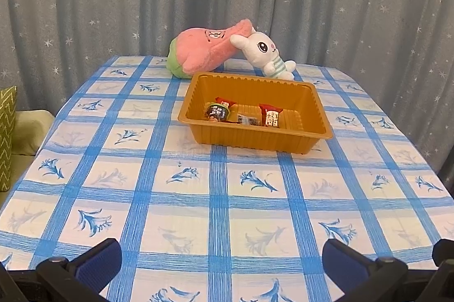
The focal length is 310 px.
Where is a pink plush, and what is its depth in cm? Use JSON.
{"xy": [206, 48], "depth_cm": 75.4}
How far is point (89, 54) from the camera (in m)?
0.995
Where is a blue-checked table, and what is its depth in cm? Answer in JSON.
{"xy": [222, 202], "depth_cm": 46.1}
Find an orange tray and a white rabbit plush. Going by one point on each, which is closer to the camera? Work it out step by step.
Orange tray: at (306, 100), depth: about 66.6 cm
White rabbit plush: at (264, 55), depth: about 74.4 cm
Compare the depths: 66.6 < 74.4
Answer: orange tray
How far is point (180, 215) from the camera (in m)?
0.434
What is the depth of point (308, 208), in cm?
46.0
